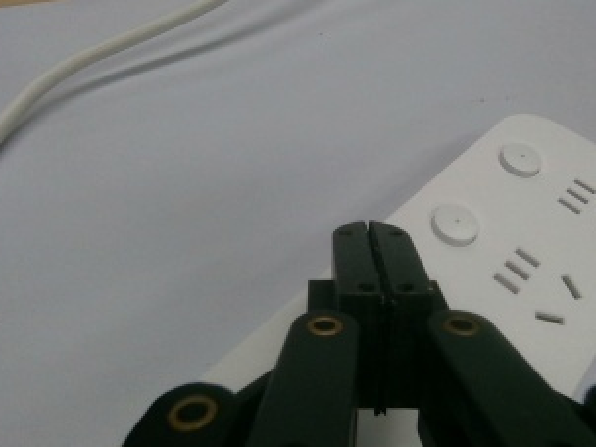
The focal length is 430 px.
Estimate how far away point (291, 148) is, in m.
0.190
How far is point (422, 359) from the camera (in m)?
0.074
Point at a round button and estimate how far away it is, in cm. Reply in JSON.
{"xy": [453, 222], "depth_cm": 13.0}
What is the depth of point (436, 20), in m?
0.263
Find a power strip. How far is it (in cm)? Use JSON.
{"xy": [536, 224], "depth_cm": 13.5}
